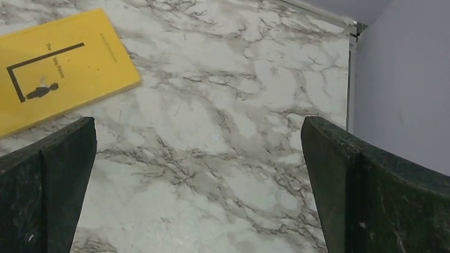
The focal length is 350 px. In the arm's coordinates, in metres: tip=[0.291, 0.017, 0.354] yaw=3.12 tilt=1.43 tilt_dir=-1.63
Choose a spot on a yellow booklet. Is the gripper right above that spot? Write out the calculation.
Yellow booklet: pixel (29, 75)
Spot straight below the gripper: (142, 232)
Gap right in the picture ≈ -0.174 m
Gap up in the picture ≈ 0.195 m
Picture right, in the arm's axes = (cos(yaw), sin(yaw)) = (cos(3.12), sin(3.12)) = (-1.000, 0.022)
Picture up, in the arm's axes = (-sin(yaw), cos(yaw)) = (-0.022, -1.000)
Move = gap right × picture right + gap up × picture up = -0.174 × (-1.000, 0.022) + 0.195 × (-0.022, -1.000) = (0.170, -0.199) m
Target = tip + move = (0.291, 0.017) + (0.170, -0.199) = (0.461, -0.182) m
Distance to move = √(0.170² + (-0.199)²) = 0.262 m
Lined up (within 0.02 m)? 0.262 ≥ 0.02, so no
